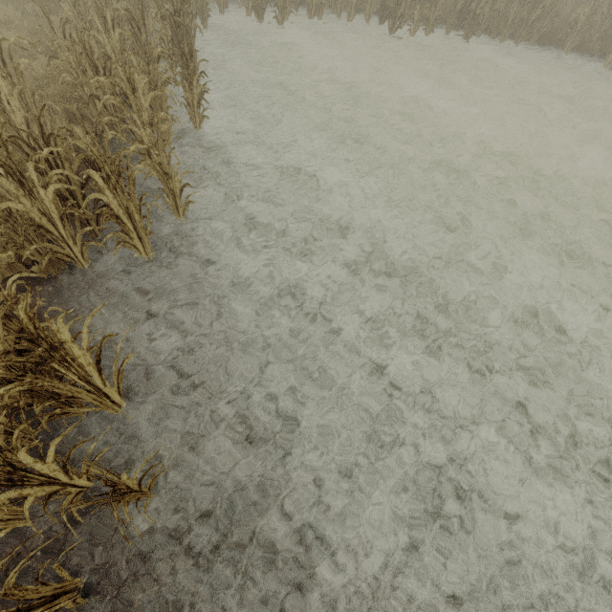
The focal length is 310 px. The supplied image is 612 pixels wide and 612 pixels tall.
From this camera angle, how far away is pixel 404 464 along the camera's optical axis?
3.65 m

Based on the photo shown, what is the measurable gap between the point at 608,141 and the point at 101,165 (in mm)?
13349

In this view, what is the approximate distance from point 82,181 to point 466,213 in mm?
6867

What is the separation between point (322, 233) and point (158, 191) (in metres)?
3.20

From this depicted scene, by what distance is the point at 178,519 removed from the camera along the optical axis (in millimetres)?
3105

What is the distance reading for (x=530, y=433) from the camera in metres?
4.04

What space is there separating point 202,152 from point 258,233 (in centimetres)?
272

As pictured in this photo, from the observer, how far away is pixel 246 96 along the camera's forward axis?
8273 mm

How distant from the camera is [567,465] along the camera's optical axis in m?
3.86

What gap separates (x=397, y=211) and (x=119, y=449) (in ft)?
19.9

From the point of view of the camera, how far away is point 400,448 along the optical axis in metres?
3.75

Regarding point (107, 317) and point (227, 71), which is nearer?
point (107, 317)

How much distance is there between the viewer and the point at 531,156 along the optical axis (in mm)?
8375

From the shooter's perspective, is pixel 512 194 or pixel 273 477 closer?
pixel 273 477

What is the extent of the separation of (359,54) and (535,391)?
12.1 m

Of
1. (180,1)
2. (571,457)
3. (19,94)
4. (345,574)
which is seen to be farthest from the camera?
(180,1)

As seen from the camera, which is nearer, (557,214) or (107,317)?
(107,317)

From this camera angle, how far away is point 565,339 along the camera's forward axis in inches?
196

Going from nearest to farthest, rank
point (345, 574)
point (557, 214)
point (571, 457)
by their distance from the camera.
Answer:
1. point (345, 574)
2. point (571, 457)
3. point (557, 214)

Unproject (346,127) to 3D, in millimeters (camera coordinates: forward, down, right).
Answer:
(8023, -4676, 1066)

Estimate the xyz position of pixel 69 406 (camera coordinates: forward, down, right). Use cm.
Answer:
(321, 106, -248)

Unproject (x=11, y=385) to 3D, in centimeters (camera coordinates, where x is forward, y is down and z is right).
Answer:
(224, 58, -215)

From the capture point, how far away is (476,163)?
25.7ft
